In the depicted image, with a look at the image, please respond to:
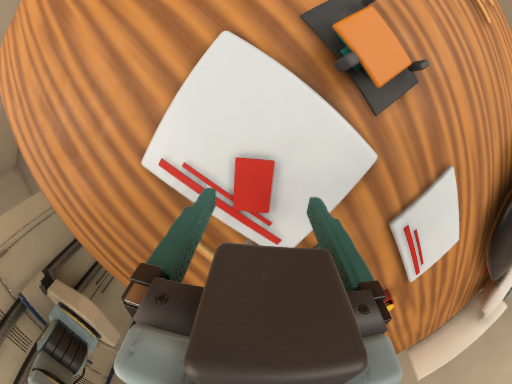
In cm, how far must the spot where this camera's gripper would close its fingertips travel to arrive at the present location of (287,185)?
5.0

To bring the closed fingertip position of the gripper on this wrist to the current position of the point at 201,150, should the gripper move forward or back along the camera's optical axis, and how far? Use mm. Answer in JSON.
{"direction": "forward", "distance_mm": 26}

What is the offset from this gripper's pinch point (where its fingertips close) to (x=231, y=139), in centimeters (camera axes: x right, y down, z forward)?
(-3.0, -6.1, 2.1)

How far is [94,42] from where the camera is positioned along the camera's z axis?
0.143 meters

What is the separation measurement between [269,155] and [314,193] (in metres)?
0.066

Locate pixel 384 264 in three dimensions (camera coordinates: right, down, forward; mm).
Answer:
(221, 125, 269)

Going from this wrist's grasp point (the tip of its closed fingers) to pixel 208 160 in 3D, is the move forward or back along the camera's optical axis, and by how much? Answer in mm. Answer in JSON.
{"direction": "forward", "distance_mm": 30}

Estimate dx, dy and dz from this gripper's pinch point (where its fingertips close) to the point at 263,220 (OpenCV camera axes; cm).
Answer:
(0.3, 2.5, 5.3)

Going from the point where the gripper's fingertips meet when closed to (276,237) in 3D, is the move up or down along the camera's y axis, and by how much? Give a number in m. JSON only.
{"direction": "down", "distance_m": 0.047}

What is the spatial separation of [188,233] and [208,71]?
0.506 feet

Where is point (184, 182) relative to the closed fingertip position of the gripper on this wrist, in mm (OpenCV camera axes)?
(-85, -19, 38)

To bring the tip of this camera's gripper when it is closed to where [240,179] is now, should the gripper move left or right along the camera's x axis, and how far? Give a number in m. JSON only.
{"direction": "left", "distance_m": 0.022}

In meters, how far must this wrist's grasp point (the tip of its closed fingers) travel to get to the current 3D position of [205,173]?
0.075

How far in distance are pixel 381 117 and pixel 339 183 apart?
0.096m

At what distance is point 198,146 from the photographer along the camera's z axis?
0.193m

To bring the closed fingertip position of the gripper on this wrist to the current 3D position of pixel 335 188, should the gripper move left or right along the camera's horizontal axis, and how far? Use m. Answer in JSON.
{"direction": "right", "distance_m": 0.084}

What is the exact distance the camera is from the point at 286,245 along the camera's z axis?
0.238 metres

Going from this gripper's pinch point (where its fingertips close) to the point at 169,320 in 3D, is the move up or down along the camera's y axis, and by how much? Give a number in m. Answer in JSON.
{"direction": "down", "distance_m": 0.029}

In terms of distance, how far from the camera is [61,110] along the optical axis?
0.178 m

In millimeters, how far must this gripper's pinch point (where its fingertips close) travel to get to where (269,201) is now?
42
